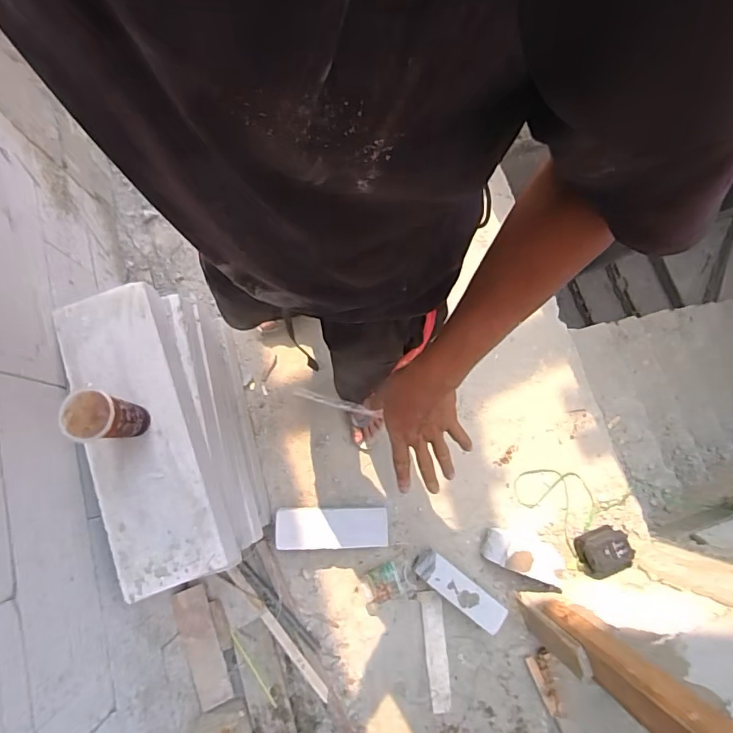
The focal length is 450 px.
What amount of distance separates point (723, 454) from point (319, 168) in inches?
92.03

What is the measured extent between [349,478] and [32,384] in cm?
80.0

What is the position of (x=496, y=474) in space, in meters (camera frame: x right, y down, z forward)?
(0.386, 0.320, 1.328)

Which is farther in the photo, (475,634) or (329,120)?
(475,634)

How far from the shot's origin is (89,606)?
82.4cm

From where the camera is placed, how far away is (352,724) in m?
1.199

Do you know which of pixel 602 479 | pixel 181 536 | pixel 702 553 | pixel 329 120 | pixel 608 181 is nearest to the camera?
pixel 329 120

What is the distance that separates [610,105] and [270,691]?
140.2cm

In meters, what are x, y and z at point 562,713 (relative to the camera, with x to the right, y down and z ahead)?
(0.531, 0.941, 1.214)

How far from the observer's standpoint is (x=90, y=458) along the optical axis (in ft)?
2.837

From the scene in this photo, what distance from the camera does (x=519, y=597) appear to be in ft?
4.101

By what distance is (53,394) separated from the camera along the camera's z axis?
2.893ft

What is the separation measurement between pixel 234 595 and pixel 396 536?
0.462 meters

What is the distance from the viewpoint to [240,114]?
0.619 feet

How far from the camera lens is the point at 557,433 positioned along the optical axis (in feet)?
4.535

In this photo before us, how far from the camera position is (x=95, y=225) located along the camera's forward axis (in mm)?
1266

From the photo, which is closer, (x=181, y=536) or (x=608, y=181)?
(x=608, y=181)

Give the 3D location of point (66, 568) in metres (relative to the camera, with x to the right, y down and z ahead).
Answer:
(-0.525, 0.354, 0.785)

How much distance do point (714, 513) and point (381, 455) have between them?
1.234 m

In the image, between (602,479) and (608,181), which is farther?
(602,479)

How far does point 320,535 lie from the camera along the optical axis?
1.212 meters

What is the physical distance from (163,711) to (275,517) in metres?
0.457

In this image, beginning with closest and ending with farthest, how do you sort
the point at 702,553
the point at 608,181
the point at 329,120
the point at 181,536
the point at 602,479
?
1. the point at 329,120
2. the point at 608,181
3. the point at 181,536
4. the point at 702,553
5. the point at 602,479
